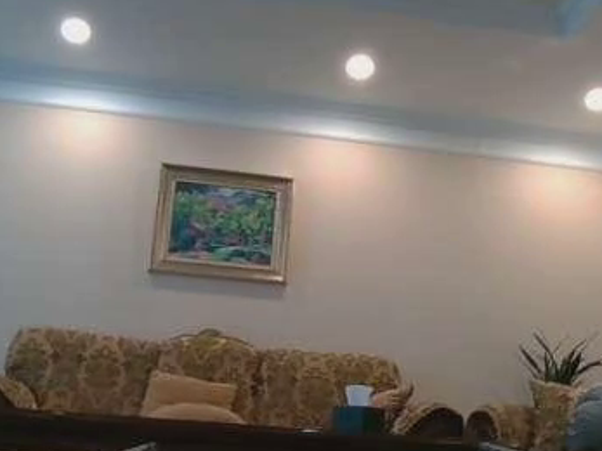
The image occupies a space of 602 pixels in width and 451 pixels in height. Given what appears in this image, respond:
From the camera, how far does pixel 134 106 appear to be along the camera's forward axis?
422.2cm

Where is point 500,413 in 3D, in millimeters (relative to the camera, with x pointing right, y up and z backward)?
(802, -758, -2687)

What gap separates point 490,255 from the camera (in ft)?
14.139

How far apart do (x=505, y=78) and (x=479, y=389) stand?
1827 millimetres

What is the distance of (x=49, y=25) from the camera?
12.360 feet

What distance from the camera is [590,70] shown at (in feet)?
12.921

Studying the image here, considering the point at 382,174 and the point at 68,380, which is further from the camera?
the point at 382,174

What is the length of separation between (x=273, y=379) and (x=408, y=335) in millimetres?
953

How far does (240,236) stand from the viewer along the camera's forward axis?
4093 mm

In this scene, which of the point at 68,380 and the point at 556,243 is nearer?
the point at 68,380

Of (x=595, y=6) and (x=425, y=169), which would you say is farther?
(x=425, y=169)

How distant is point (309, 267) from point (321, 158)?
71.3 centimetres

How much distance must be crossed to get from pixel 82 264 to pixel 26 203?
1.594ft

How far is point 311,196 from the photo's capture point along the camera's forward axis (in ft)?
13.924

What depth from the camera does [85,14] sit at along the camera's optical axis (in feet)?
12.028

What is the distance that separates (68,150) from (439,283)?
7.808 ft

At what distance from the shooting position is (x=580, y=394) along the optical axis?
2656 millimetres

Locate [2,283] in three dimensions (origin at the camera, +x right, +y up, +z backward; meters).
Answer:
(-1.684, -0.328, -3.782)

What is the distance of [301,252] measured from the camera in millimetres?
4125

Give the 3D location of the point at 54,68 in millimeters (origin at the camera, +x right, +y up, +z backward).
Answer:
(-1487, 940, -4186)

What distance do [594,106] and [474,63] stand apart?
37.01 inches
